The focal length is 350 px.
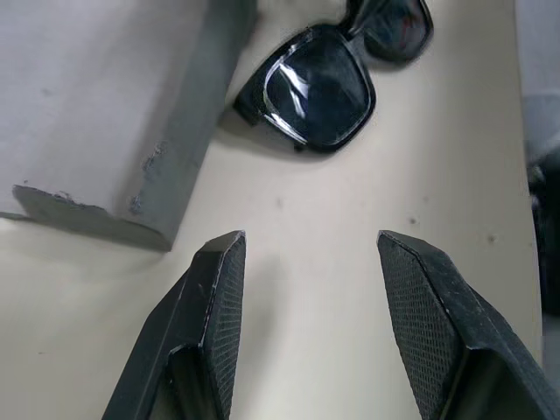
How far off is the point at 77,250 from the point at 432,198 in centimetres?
15.9

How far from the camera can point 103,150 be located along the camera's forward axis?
6.16 inches

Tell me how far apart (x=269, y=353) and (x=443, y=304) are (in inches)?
3.22

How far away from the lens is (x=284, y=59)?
0.161 metres

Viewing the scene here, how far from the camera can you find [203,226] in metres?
0.149

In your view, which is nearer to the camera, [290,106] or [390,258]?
[390,258]

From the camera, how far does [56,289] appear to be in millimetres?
134

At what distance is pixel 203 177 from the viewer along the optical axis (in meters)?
0.157

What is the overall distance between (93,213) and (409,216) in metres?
0.130

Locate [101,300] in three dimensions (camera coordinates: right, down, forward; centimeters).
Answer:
(-7.0, 3.5, 13.4)

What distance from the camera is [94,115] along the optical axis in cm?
16.2

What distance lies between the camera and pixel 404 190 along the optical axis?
0.164m

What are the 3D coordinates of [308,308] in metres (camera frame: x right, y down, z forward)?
(0.011, 0.039, 0.138)

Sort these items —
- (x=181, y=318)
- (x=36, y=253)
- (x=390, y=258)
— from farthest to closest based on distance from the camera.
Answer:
(x=36, y=253) → (x=390, y=258) → (x=181, y=318)

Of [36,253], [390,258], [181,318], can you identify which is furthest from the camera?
[36,253]

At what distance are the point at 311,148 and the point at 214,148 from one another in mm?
45

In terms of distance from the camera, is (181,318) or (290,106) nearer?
(181,318)

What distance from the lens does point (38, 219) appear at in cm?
13.4

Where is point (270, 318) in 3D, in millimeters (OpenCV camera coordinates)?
(-4, 42, 136)

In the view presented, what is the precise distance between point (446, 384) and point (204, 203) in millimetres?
115

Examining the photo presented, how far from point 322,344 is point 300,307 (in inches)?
0.63

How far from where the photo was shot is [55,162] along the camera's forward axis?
15.3 cm

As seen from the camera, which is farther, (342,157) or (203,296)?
(342,157)
